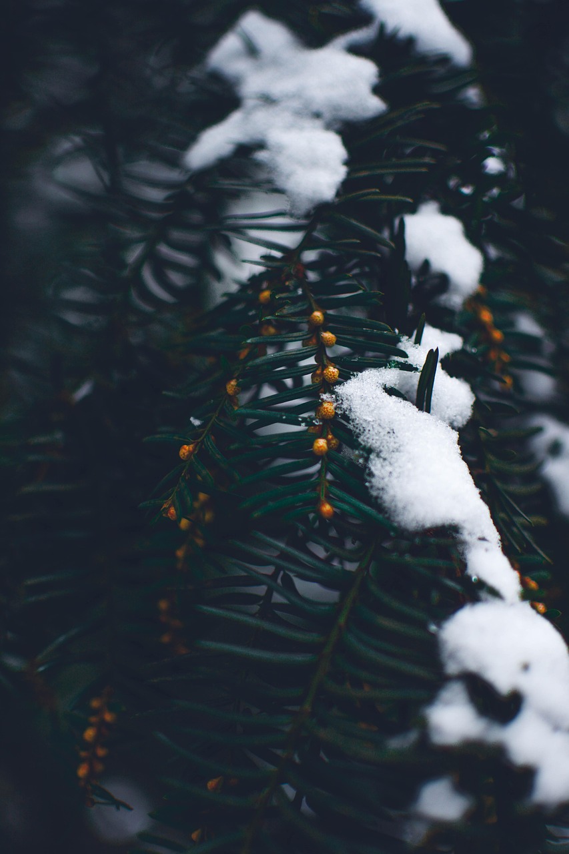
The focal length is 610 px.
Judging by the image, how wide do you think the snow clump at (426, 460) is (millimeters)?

27

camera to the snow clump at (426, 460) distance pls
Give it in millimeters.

136

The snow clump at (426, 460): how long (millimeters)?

60

